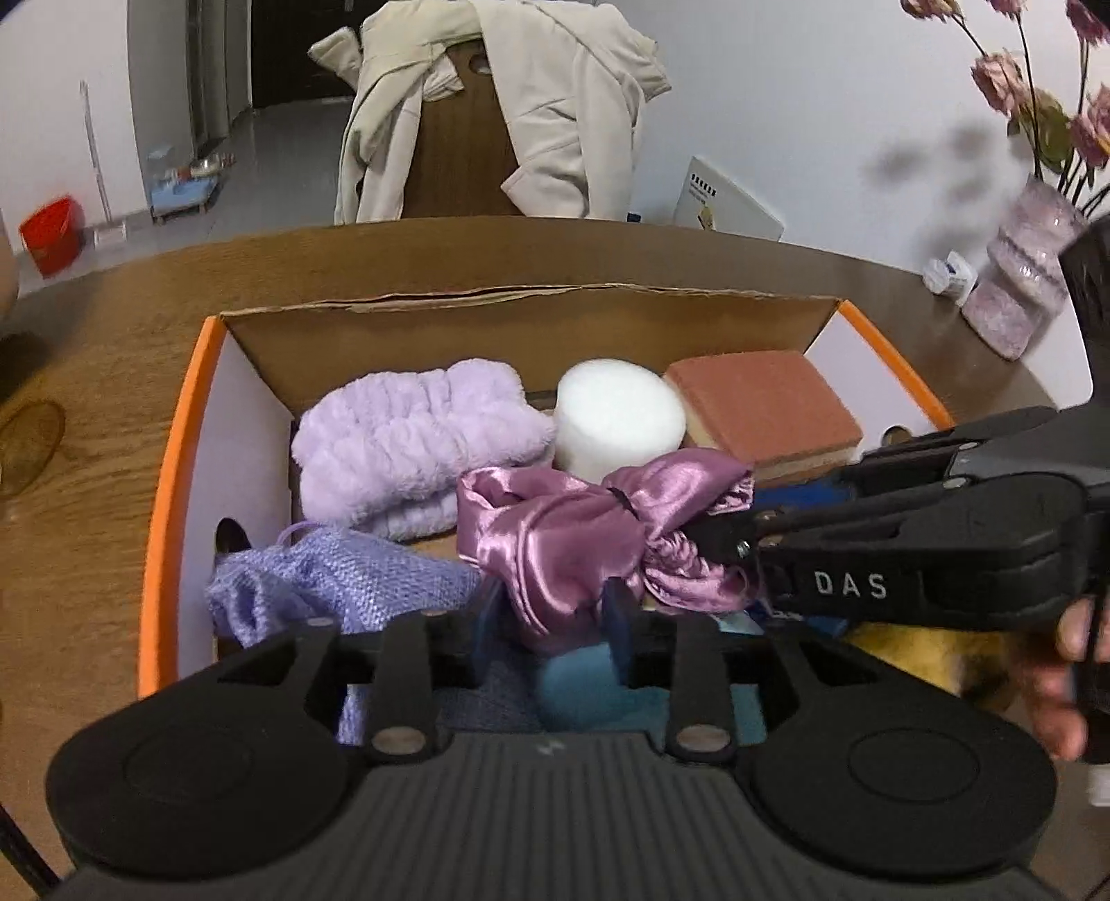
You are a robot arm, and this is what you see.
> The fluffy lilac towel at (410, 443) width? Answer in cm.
6.5
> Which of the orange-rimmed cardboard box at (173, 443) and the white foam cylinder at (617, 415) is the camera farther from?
white foam cylinder
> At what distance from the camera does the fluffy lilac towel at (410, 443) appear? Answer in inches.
7.3
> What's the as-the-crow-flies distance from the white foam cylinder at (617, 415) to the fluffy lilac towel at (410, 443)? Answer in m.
0.089
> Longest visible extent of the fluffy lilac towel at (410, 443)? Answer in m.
0.098
